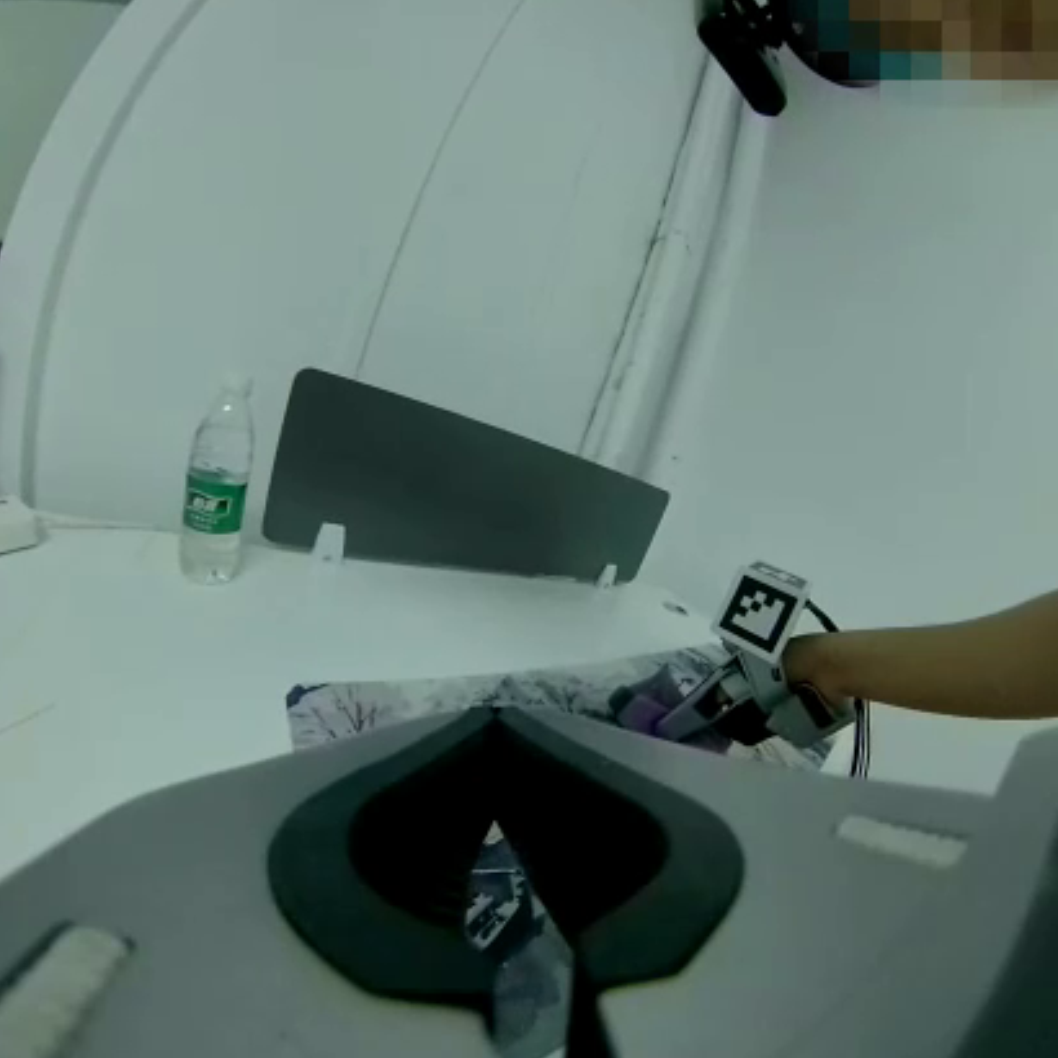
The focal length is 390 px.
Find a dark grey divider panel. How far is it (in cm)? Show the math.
Location: (470, 481)
Edge pixels: (448, 568), (485, 423)
Span in pixels = √((485 - 448)² + (568 - 423)²) = 150 px
Physical span ≈ 24.2 cm
Depth = focal length × physical span / span in pixels = 390 × 24.2 / 150 = 62.9 cm
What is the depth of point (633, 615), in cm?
74.8
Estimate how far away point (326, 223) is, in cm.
46.0
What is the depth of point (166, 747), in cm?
19.0
